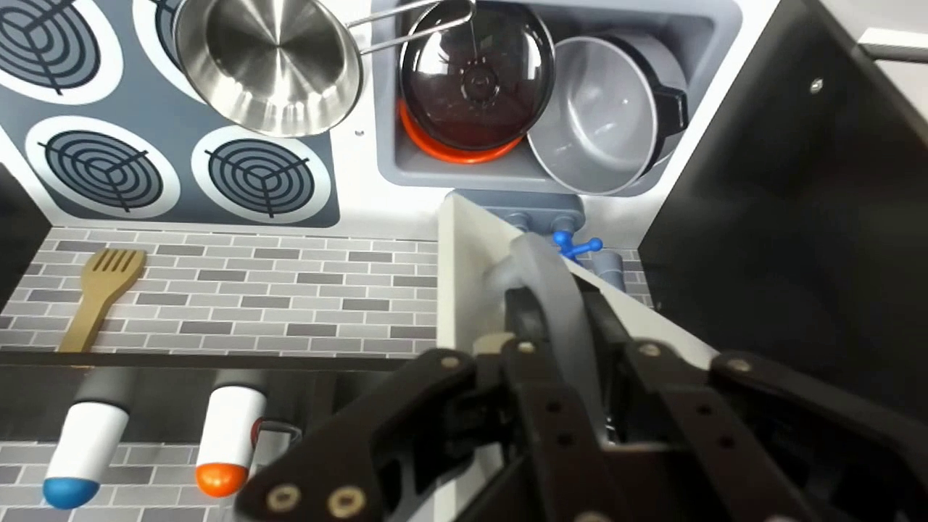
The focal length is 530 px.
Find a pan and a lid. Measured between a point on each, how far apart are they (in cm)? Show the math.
Pan: at (272, 69), depth ≈ 37.9 cm
Lid: at (478, 80), depth ≈ 40.4 cm
Offset in the image plane ≈ 14.8 cm
Depth offset = 40.4 − 37.9 = 2.5 cm
Total distance = √(offset in the image plane² + depth offset²) = √(14.8² + 2.5²) = 15.0 cm
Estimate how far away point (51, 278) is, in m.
0.472
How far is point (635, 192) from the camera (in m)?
0.483
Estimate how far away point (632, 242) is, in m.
0.549
